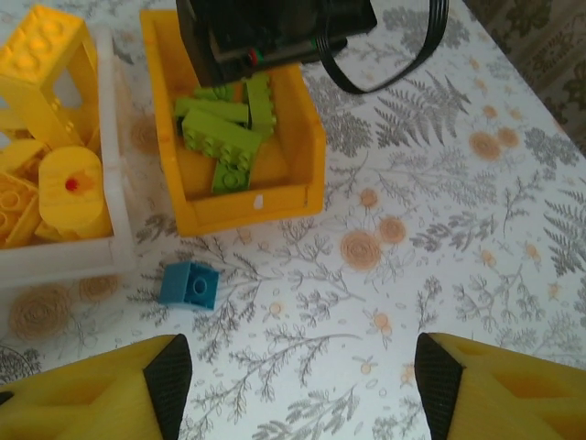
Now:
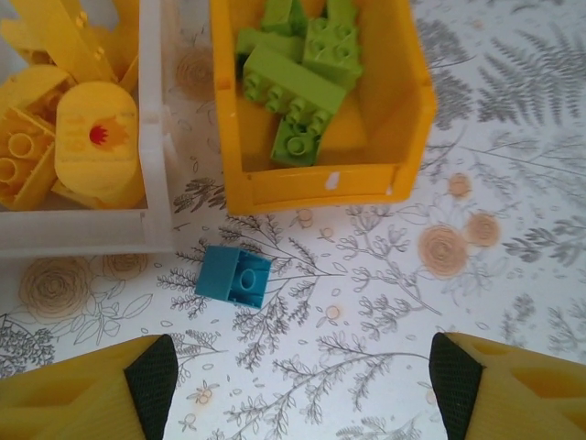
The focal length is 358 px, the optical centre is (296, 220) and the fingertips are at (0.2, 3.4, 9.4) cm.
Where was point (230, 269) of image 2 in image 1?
[184, 278]
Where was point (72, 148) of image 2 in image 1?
[52, 195]
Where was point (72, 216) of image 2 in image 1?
[53, 248]
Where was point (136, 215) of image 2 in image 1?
[105, 242]
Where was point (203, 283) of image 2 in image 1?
[164, 295]
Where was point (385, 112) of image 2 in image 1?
[295, 147]
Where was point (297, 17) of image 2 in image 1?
[220, 86]
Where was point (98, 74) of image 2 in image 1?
[69, 142]
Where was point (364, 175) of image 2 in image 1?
[283, 195]
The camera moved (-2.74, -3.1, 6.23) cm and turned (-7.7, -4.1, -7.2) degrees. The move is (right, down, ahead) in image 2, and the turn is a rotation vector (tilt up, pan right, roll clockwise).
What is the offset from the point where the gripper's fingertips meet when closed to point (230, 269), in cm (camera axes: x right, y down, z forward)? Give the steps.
Same point in image 1: (184, 278)
Lens distortion: small
Without the rotation = (184, 278) rotated by (7.7, 4.1, 7.2) degrees = (209, 216)
Parallax in y = 216 - 269 = -53 px
Pixels from centre = 216 - 220 = -4 px
Depth = (focal length * move down - pixels from centre * move ahead) / parallax = (358 * (-3.1) - (-4) * 6.23) / (-53) = (-1109.8 - (-24.92)) / (-53) = -1084.88 / (-53) = 20.5 cm
Right of the camera = (x - centre x) * depth / focal length = (230 - 296) * 20.5 / 358 = -3.8 cm
Down from the camera = (y - centre y) * depth / focal length = (269 - 220) * 20.5 / 358 = 2.8 cm
From the fingertips = (right, down, depth) - fingertips = (-3.8, 2.8, 20.5) - (0.2, 3.4, 9.4) = (-4.0, -0.6, 11.1) cm
Would the fingertips close on that exact spot? no
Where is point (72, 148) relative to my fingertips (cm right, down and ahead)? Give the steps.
Same point in image 1: (52, 195)
Lens distortion: small
Without the rotation = (52, 195) rotated by (7.7, 4.1, 7.2) degrees = (90, 120)
Parallax in y = 120 - 148 = -28 px
Pixels from centre = 120 - 220 = -100 px
Depth = (focal length * move down - pixels from centre * move ahead) / parallax = (358 * (-3.1) - (-100) * 6.23) / (-28) = (-1109.8 - (-623)) / (-28) = -486.8 / (-28) = 17.4 cm
Right of the camera ≈ -11.0 cm
Down from the camera ≈ -3.6 cm
From the fingertips = (right, down, depth) - fingertips = (-11.0, -3.6, 17.4) - (0.2, 3.4, 9.4) = (-11.2, -7.0, 8.0) cm
Would the fingertips close on that exact spot? no
